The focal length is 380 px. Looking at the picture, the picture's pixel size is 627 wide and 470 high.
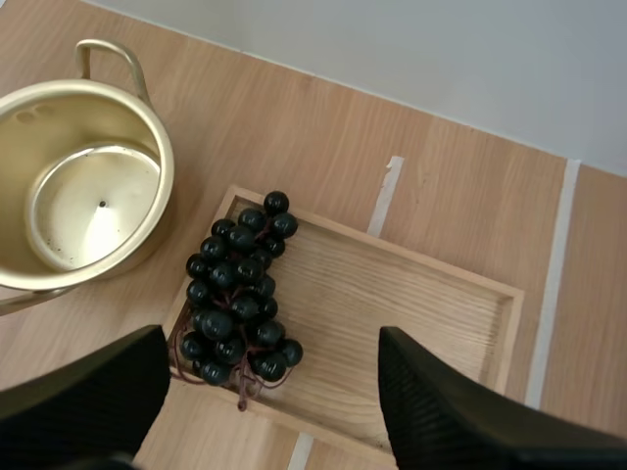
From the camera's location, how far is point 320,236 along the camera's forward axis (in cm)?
33.1

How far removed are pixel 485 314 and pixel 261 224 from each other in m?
0.200

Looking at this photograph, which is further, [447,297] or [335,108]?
[335,108]

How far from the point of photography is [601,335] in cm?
32.2

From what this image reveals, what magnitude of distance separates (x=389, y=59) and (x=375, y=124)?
0.062 meters

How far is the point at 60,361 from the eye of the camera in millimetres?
305

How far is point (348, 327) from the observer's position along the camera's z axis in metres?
0.311

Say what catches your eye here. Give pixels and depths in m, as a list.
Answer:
- grapes (239,290): 0.282 m

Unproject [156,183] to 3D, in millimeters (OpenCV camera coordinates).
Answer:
(-145, -50, 344)

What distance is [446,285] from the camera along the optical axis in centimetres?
32.2

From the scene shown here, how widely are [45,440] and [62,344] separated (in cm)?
29.6

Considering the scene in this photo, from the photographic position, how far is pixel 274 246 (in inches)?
11.92

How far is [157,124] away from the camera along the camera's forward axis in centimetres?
28.4

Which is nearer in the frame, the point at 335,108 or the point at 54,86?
the point at 54,86

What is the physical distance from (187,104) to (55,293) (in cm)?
21.4

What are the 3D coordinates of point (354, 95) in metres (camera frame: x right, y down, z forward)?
(0.039, -0.145, 0.383)

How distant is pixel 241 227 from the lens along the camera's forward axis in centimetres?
28.3

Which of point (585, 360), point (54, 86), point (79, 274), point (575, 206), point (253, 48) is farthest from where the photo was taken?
point (253, 48)
